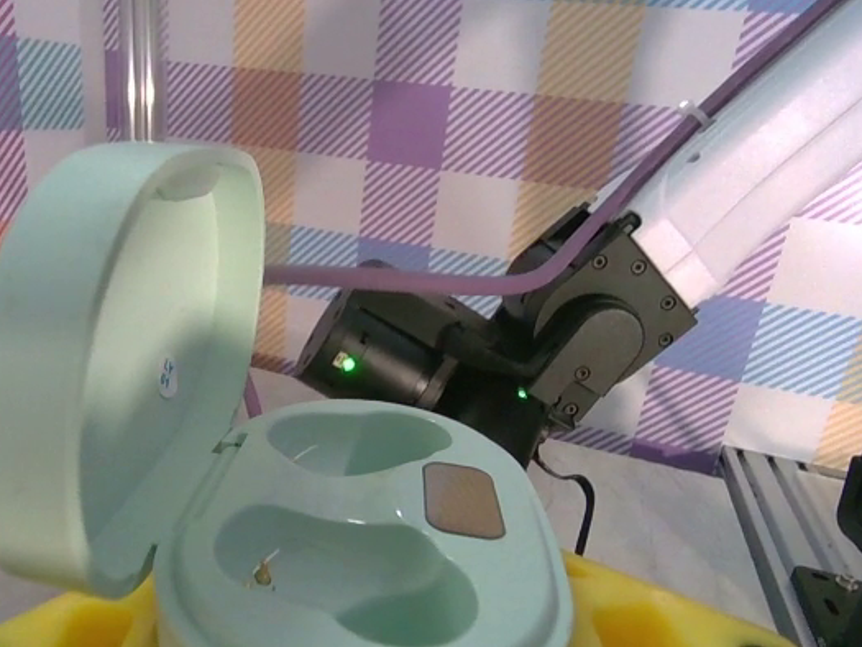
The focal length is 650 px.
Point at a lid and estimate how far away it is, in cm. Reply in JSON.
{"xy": [127, 367], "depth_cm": 7.1}
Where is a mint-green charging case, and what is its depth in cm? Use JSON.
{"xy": [353, 557], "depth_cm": 6.5}
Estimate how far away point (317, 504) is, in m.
0.068
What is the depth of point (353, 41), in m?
0.708
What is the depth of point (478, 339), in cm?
29.6
